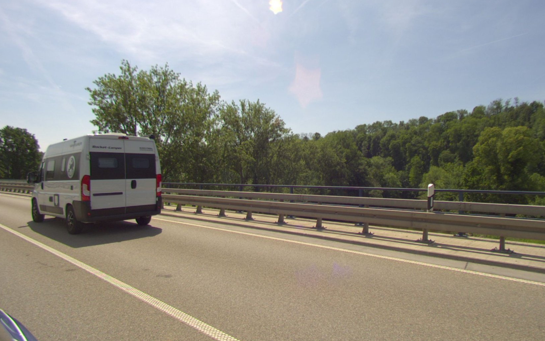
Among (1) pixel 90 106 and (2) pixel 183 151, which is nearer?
(2) pixel 183 151

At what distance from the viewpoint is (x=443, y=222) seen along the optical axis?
6182 millimetres

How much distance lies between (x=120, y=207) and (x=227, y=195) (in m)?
4.11

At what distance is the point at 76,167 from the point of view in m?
8.07

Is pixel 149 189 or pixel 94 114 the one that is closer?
pixel 149 189

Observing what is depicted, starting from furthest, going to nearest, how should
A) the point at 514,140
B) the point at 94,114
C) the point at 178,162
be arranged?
the point at 514,140
the point at 94,114
the point at 178,162

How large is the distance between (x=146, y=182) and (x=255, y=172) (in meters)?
61.7

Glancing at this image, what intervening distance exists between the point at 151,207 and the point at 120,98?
48882 millimetres

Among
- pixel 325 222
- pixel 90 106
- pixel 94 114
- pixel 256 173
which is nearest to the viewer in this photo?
pixel 325 222

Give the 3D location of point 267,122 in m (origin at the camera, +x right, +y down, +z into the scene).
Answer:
(-1.15, -9.73, 69.62)

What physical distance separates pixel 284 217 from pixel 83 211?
5573mm

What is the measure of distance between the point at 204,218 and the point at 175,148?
3.09 meters

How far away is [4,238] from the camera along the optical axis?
8286 mm

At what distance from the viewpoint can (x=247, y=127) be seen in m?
69.5

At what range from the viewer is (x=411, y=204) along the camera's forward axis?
6765mm

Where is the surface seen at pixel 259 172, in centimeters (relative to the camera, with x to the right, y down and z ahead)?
(-275, 45, 6845)

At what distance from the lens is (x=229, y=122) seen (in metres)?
59.0

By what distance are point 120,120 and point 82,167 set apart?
34.3m

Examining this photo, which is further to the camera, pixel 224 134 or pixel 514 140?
pixel 514 140

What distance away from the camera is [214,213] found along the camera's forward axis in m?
12.0

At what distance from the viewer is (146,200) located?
7614mm

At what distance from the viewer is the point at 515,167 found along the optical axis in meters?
75.9

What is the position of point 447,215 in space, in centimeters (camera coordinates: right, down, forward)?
(325, 82, 605)
